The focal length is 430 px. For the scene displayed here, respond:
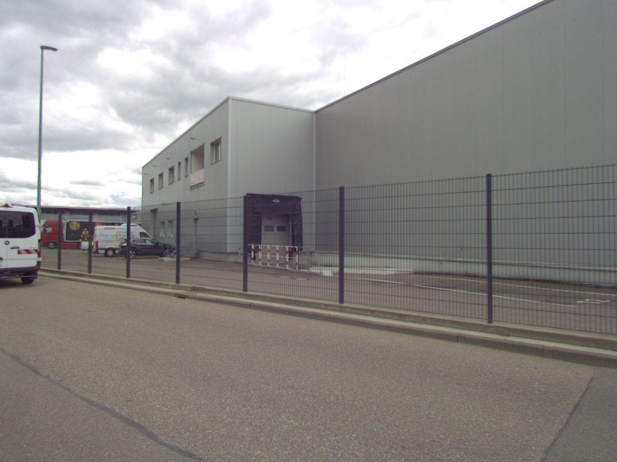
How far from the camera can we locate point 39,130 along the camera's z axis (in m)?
17.5

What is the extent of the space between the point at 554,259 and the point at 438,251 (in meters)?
4.91

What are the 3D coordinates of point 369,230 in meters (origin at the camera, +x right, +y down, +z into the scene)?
(3.23, -0.04, 23.15)

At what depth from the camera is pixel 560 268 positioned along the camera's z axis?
48.2ft

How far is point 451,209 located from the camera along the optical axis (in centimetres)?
1859

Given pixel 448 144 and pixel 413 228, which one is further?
pixel 413 228

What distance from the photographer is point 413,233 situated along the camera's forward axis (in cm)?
2045

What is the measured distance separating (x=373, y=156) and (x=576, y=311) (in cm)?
1536

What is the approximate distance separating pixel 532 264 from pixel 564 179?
9.59 feet

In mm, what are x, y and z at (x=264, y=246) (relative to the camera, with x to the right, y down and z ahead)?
(-2780, 921, 26342)

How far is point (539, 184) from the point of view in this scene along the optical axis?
50.6 ft

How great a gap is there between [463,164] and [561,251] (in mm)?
5061

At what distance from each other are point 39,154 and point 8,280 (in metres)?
8.47

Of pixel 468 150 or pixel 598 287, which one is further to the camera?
pixel 468 150

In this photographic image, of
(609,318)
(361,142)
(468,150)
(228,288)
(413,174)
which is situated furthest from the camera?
(361,142)

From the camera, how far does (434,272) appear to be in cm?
1915

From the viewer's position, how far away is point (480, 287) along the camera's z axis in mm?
13933

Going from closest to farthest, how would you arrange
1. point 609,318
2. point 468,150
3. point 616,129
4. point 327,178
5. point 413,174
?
point 609,318, point 616,129, point 468,150, point 413,174, point 327,178

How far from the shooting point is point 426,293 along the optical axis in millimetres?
11545

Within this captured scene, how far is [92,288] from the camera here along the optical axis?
11.6m

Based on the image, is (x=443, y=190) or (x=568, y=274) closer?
(x=568, y=274)

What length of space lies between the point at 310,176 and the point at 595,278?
17.0 metres

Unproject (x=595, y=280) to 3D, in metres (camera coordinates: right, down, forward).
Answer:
(8.76, 1.47, 13.83)
